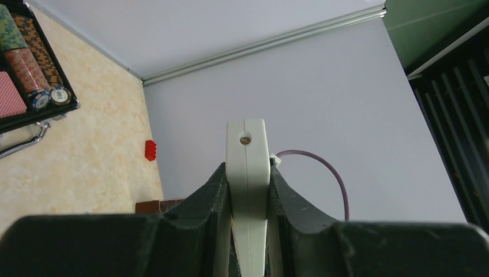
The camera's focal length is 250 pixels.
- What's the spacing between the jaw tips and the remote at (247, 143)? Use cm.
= 3.4
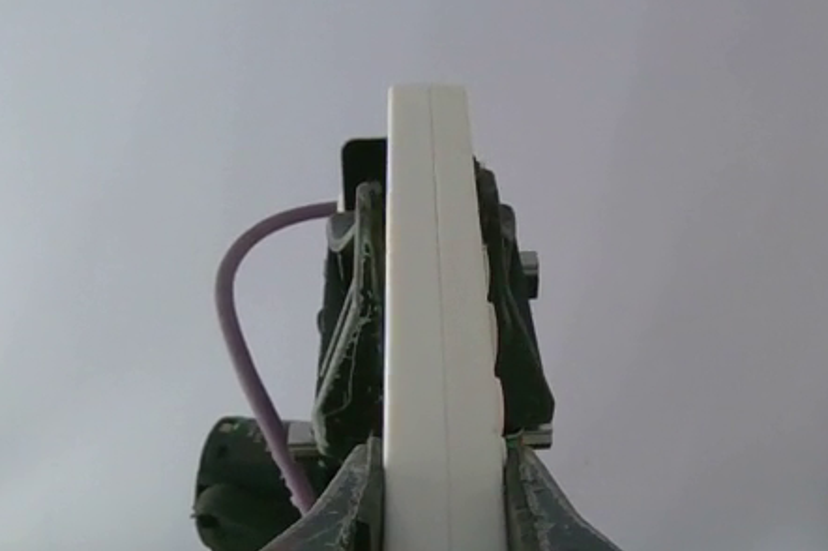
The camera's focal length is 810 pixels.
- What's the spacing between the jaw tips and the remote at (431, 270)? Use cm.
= 3.8
